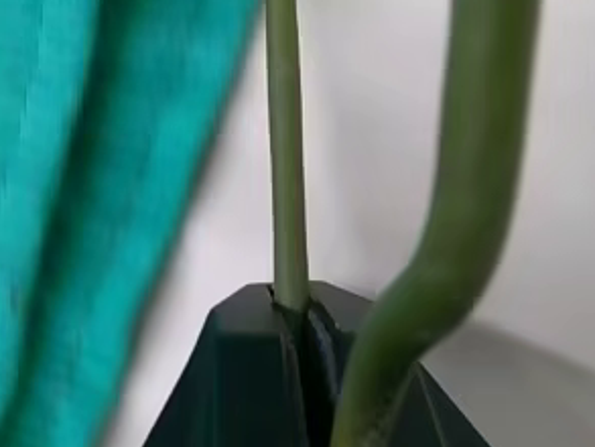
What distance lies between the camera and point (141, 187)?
0.110m

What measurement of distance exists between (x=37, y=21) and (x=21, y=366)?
4.7 centimetres

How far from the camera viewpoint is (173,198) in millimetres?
110

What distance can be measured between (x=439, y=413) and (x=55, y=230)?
0.198 ft

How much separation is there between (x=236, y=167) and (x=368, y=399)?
58 mm

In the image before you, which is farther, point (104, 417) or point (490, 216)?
point (104, 417)

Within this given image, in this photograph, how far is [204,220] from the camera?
0.115 m

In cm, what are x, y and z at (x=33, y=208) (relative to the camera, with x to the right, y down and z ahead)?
(-3.5, -0.2, 10.2)

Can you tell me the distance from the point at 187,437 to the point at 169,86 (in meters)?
0.056

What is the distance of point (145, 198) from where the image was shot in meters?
0.110

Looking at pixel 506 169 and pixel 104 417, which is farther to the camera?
pixel 104 417

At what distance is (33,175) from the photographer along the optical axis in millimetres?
102

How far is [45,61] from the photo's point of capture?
9.9 centimetres

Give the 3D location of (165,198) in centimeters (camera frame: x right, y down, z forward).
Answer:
(-1.8, -0.4, 11.0)

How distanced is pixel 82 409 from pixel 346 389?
0.060 metres

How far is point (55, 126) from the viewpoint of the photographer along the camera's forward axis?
3.95 inches

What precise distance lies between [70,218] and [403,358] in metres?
0.064

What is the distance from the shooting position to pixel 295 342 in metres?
0.082

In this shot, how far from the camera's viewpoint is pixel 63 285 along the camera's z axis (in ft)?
0.360

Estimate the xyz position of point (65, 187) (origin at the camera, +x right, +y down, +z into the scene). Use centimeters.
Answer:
(-3.2, -0.5, 10.8)
